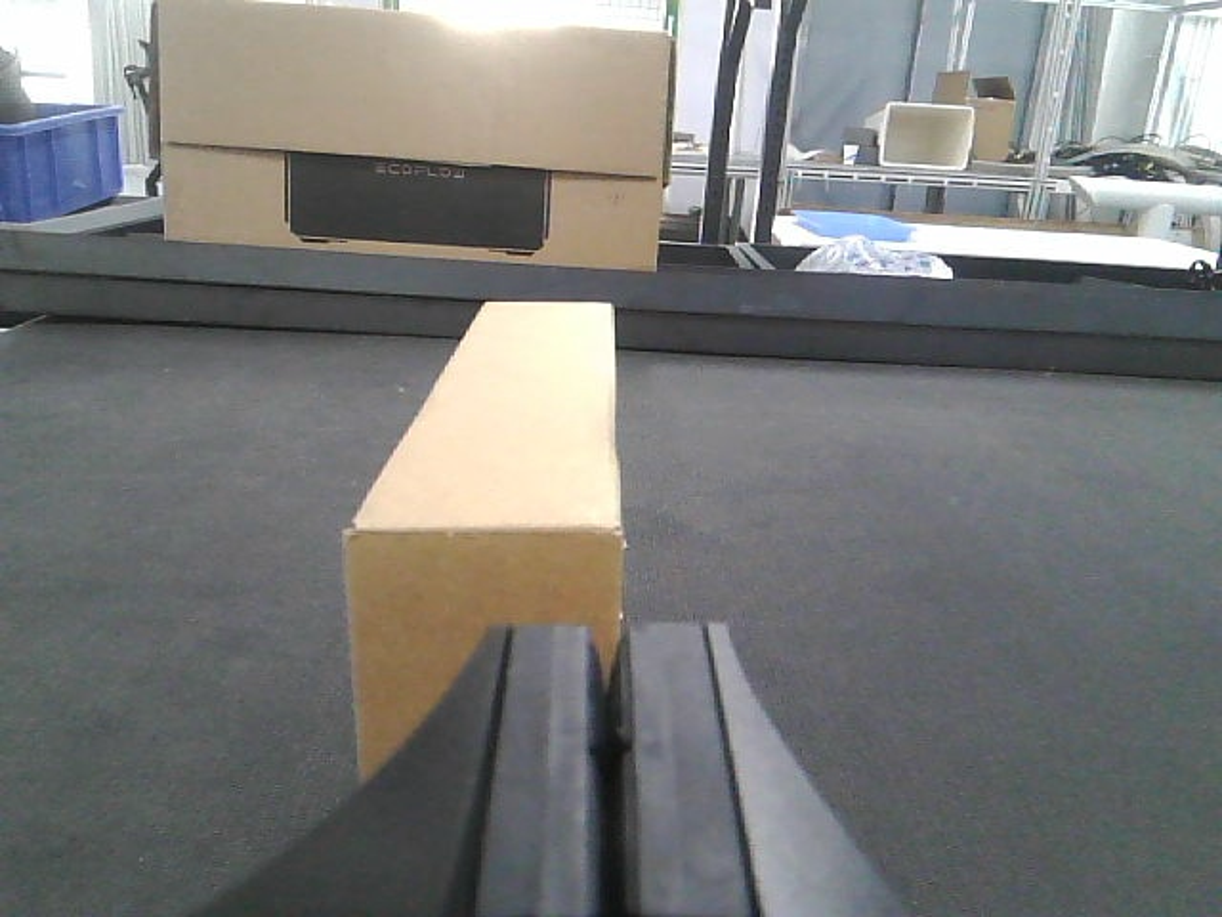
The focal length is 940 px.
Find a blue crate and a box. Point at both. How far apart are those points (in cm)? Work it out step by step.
Blue crate: at (62, 163), depth ≈ 151.4 cm
Box: at (485, 524), depth ≈ 18.7 cm
Gap in the image plane ≈ 92.6 cm
Depth gap = 151.4 − 18.7 = 132.7 cm
Straight-line distance = √(gap in the image plane² + depth gap²) = √(92.6² + 132.7²) = 161.8 cm
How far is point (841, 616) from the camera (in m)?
0.462
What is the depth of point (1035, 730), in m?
0.385
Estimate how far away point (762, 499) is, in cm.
59.2
